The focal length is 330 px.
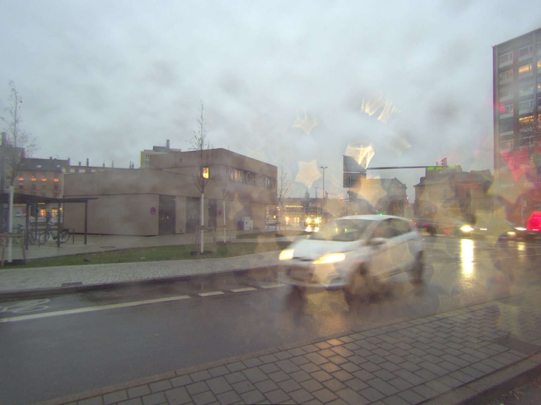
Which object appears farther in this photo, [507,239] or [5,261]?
[507,239]

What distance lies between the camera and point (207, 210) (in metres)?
29.9

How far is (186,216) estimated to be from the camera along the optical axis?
27.4m

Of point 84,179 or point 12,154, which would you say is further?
point 84,179

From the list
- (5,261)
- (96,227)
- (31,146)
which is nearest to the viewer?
(5,261)

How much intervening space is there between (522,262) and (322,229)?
2594 centimetres

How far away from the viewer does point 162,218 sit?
81.3 feet

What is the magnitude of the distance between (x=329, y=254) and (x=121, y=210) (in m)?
21.2

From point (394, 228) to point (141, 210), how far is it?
19.7 meters

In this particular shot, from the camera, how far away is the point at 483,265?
29.8 feet

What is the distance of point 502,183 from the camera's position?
7132 cm

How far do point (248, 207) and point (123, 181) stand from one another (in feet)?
50.7

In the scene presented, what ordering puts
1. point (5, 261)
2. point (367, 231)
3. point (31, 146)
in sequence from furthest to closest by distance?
point (31, 146), point (5, 261), point (367, 231)

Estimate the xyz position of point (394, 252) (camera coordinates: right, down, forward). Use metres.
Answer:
(2.59, 1.02, 6.95)

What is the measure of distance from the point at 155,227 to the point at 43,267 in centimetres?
1429

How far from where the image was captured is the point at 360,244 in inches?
251

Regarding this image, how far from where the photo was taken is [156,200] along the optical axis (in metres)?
23.7

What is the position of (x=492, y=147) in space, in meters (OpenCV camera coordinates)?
(48.72, -11.58, 73.02)

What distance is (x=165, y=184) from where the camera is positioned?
80.7ft

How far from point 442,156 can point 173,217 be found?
22829 mm

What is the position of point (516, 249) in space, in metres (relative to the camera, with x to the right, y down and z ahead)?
(18.74, 3.46, 25.28)

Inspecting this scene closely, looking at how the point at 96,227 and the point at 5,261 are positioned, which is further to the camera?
the point at 96,227

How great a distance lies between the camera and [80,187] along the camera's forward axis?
25.8 metres
